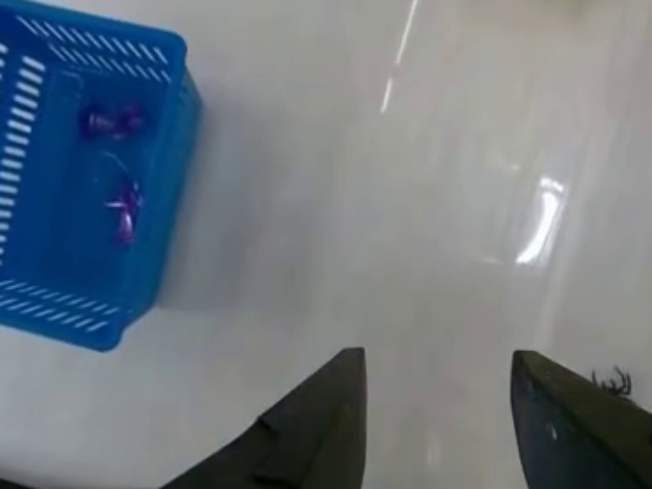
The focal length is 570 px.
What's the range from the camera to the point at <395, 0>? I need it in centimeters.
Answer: Along the camera's viewing axis, the point at <395, 0> is 31.6 cm out.
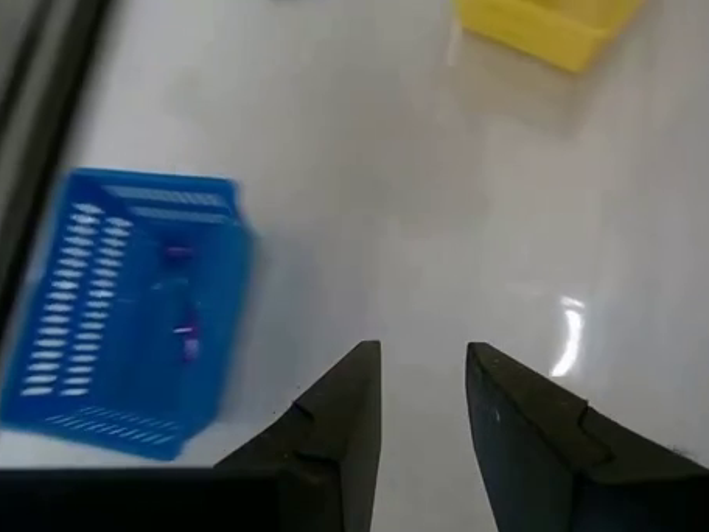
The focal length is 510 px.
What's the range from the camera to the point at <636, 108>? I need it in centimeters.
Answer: Along the camera's viewing axis, the point at <636, 108> is 30.5 cm out.
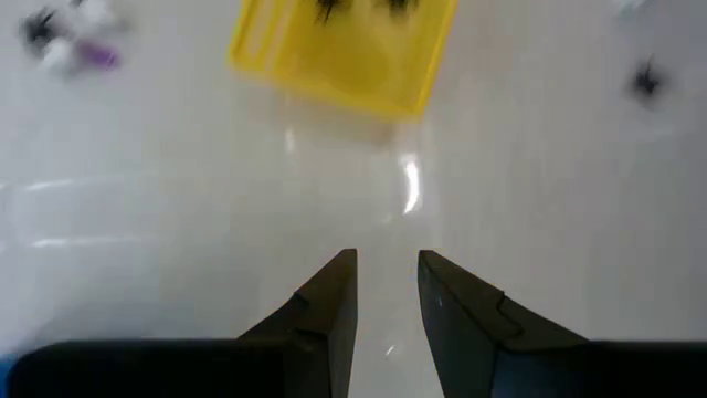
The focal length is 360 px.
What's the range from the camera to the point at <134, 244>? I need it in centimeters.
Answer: Along the camera's viewing axis, the point at <134, 244> is 24.4 cm out.
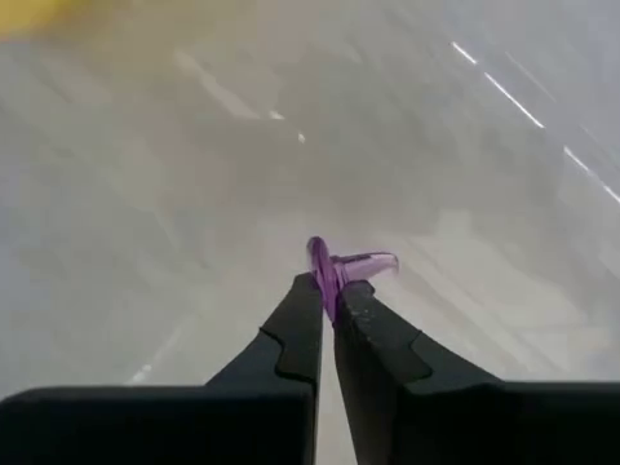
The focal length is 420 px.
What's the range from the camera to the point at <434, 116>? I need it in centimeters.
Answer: Along the camera's viewing axis, the point at <434, 116> is 12.4 cm out.
